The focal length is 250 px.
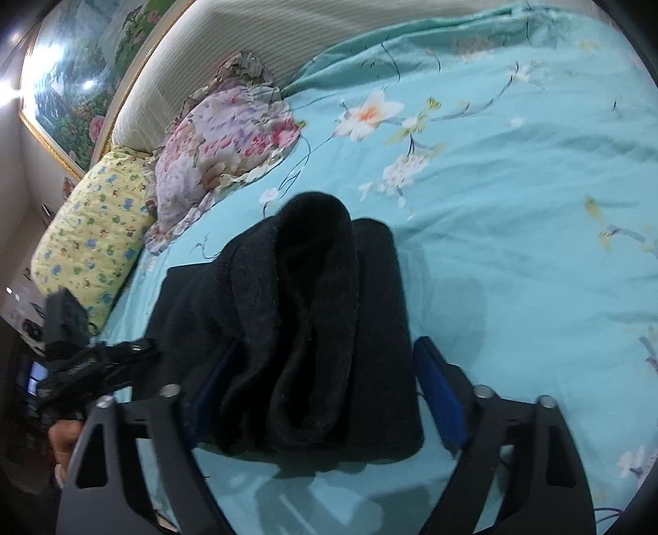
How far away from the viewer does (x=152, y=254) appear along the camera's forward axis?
0.52 m

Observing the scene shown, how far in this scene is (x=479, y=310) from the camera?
103 mm

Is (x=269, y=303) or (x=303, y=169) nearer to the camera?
(x=269, y=303)

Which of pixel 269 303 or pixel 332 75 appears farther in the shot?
pixel 332 75

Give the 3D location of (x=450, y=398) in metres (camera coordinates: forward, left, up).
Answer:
(0.069, -0.040, -0.042)

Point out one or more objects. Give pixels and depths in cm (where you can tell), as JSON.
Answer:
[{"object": "turquoise flowered bedsheet", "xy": [514, 205], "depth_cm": 11.3}, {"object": "yellow printed pillow", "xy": [94, 243]}, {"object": "pale ribbed headboard", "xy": [230, 44]}, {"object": "pink floral cloth", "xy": [221, 140], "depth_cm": 38.8}]

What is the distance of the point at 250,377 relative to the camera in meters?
0.09

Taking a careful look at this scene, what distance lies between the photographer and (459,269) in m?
0.12

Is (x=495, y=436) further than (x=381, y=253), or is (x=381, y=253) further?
(x=381, y=253)

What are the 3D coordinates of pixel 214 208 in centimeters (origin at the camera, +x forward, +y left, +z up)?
(41.3, 20.3, 11.4)

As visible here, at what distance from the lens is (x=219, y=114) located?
38.2cm

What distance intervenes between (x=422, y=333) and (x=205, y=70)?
59.5 centimetres

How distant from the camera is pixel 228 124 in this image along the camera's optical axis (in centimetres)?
38.0

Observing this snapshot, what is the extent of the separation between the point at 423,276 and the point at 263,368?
3.73 inches

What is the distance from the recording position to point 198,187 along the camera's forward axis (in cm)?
43.4

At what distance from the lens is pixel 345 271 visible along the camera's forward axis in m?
0.10

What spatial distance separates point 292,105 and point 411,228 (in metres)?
0.38

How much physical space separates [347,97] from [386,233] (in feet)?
1.05
